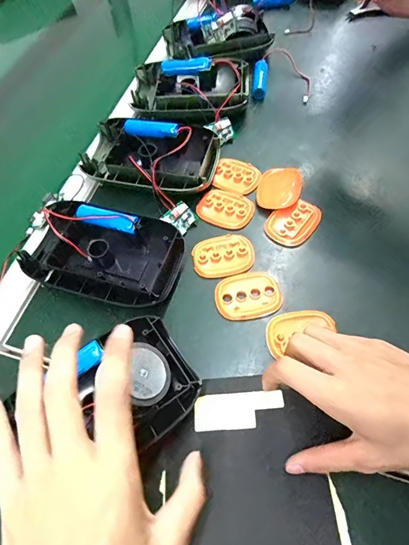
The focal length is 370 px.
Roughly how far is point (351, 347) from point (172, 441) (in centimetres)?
15.9

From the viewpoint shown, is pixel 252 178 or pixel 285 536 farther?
pixel 252 178

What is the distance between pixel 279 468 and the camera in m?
0.28

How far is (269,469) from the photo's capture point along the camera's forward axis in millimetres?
285

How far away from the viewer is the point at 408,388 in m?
0.24

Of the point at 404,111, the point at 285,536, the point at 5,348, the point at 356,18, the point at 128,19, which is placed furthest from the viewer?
the point at 128,19

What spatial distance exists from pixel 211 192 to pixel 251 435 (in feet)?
0.86

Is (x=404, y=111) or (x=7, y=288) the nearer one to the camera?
(x=7, y=288)

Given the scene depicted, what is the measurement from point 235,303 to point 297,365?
0.346 feet

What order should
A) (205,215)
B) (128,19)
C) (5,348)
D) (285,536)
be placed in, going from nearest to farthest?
(285,536) < (5,348) < (205,215) < (128,19)

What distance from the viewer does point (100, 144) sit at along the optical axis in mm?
475

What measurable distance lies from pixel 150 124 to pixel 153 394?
32.2cm

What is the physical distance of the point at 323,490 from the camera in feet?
0.90

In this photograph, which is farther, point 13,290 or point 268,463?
point 13,290

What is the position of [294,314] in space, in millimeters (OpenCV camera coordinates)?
(84, 40, 344)

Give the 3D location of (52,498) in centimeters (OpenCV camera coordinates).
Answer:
(-7.8, 11.5, 18.9)

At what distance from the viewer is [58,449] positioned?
198 mm

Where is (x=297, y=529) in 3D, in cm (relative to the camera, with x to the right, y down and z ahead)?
(6.7, 18.5, 26.6)

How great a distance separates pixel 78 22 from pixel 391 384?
1.38 meters

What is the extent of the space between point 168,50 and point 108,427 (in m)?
0.57

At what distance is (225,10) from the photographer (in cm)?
52.1

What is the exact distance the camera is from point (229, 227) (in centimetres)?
40.7

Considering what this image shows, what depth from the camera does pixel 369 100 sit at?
0.55 m
